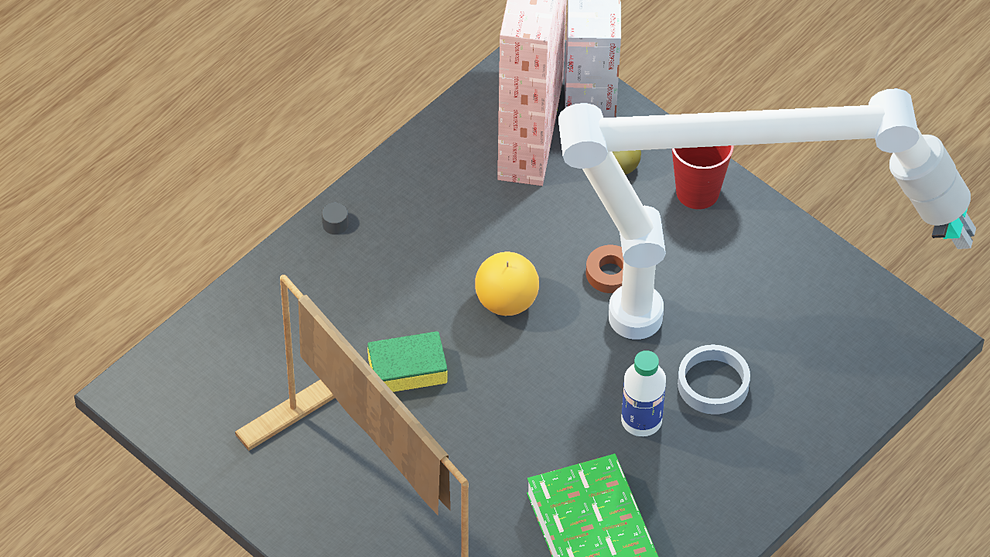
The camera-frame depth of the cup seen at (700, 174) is 4.23 metres.
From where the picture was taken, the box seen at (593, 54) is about 4.26 metres away.
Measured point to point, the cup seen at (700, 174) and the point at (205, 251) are 1.12 metres apart.
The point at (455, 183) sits 4.33 metres from the camera.
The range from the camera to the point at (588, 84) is 4.32 metres.
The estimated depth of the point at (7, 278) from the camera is 5.04 metres.
